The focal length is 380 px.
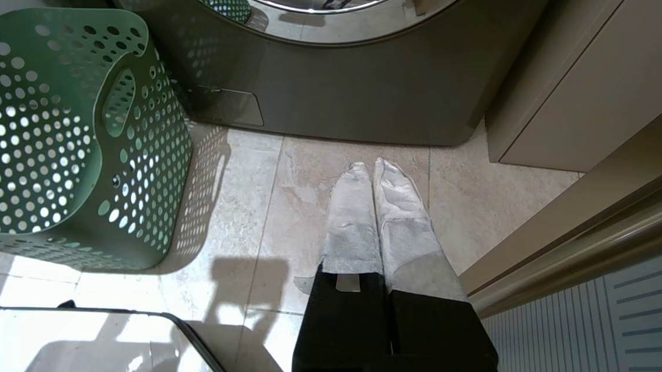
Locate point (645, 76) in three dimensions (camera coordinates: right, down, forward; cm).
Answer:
(46.9, -16.4, 54.2)

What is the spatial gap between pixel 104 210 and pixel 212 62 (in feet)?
1.054

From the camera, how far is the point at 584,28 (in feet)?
1.647

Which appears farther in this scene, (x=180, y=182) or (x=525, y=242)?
(x=180, y=182)

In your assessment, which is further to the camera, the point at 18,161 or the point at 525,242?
the point at 18,161

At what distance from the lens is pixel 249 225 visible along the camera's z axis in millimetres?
770

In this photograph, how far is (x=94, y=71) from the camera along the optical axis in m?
0.718

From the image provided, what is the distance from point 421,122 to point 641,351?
0.576 m

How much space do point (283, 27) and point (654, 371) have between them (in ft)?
1.856

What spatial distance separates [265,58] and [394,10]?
0.237 meters

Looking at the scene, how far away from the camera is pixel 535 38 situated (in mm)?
612

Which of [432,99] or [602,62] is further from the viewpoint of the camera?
[432,99]

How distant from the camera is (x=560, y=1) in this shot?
537 mm

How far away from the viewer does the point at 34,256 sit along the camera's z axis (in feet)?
1.906

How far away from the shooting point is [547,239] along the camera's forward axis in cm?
35.7

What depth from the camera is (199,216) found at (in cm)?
78.1

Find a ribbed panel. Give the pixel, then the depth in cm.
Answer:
(635, 320), 22.8 cm

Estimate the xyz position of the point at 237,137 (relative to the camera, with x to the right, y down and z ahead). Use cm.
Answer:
(-21.3, -11.1, 86.4)
